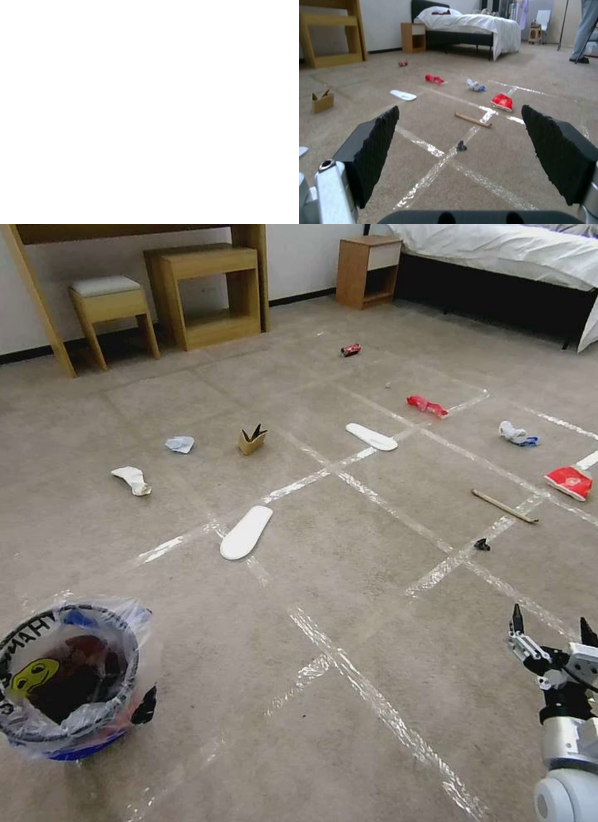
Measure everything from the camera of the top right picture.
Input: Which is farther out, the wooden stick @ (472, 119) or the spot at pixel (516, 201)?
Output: the wooden stick @ (472, 119)
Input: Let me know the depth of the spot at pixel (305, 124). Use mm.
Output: 887 millimetres
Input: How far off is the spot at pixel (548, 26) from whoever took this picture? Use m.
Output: 5.660 metres
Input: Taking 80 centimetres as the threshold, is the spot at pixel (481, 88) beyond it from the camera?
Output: yes
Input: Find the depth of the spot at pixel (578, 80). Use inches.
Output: 70.9 inches
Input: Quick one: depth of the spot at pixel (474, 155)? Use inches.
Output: 28.1 inches
